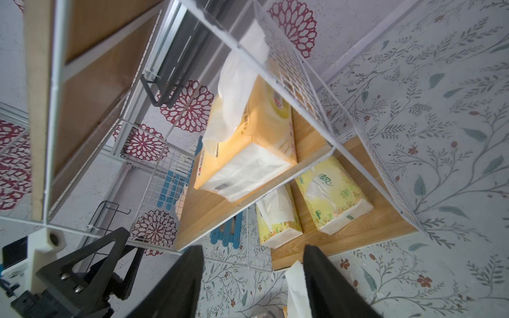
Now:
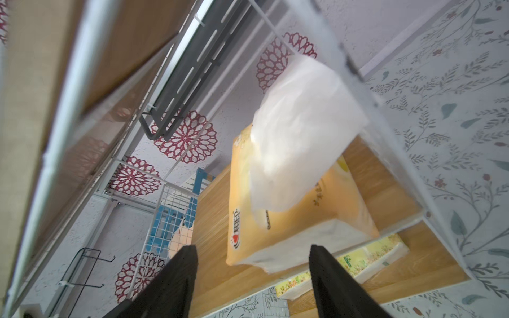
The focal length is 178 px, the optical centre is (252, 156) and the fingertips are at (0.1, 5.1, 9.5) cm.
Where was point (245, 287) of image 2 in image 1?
[217, 215]
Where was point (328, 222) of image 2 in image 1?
[248, 144]
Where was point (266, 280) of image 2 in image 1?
[230, 207]
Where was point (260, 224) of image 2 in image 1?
[213, 153]
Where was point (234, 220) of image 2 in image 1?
[202, 157]
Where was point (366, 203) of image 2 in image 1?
[295, 144]
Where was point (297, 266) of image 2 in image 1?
[249, 193]
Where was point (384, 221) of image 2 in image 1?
[304, 155]
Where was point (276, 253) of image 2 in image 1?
[227, 178]
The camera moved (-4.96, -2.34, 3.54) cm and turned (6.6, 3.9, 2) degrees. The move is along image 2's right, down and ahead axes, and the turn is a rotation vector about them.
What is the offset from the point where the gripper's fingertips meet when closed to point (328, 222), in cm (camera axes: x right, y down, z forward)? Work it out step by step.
Match in image 1: (248, 144)
Lens distortion: small
With the camera's turn undone = (248, 144) rotated by (-6.6, -3.9, -2) degrees = (236, 165)
Shift in x = 236 - 328 = -92 px
Pixels from centre = 236 - 252 = -16 px
Depth = (focal length * move right - pixels from centre * move ahead) / shift = (178 * (-4.96) - (-16) * 3.54) / (-92) = (-882.88 - (-56.64)) / (-92) = -826.24 / (-92) = 9.0 cm
Right of the camera ≈ 3.8 cm
Down from the camera ≈ 3.1 cm
Offset = (right, down, depth) - fingertips = (3.8, 3.1, 9.0) - (0.1, 5.1, 9.5) = (3.7, -2.0, -0.5) cm
Between the fingers? no
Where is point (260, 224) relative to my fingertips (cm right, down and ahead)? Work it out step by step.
Match in image 1: (213, 153)
Lens distortion: small
With the camera's turn undone = (213, 153) rotated by (-6.6, -3.9, -2) degrees = (200, 175)
Shift in x = 200 - 260 = -60 px
Pixels from centre = 200 - 252 = -52 px
Depth = (focal length * move right - pixels from centre * move ahead) / shift = (178 * (-4.96) - (-52) * 3.54) / (-60) = (-882.88 - (-184.08)) / (-60) = -698.8 / (-60) = 11.6 cm
Right of the camera ≈ 0.6 cm
Down from the camera ≈ 4.2 cm
Offset = (right, down, depth) - fingertips = (0.6, 4.2, 11.6) - (0.1, 5.1, 9.5) = (0.5, -0.9, 2.1) cm
Between the fingers? no
